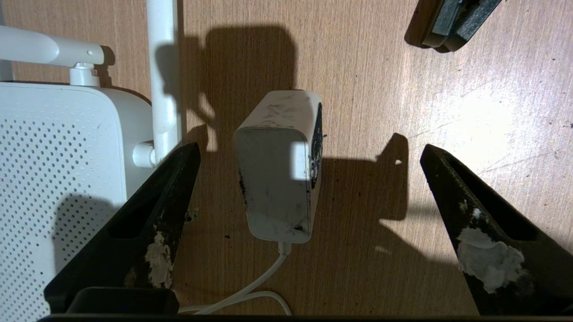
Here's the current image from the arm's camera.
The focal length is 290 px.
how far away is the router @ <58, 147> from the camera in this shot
about 16.0 cm
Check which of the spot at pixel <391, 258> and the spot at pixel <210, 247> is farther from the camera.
the spot at pixel <210, 247>
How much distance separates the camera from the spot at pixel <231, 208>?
about 19.7 cm
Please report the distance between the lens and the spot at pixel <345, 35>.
about 16.2 cm
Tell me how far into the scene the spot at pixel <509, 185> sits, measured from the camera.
about 15.4 cm
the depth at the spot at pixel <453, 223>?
about 9.5 cm
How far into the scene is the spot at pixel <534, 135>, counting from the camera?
about 14.8 cm
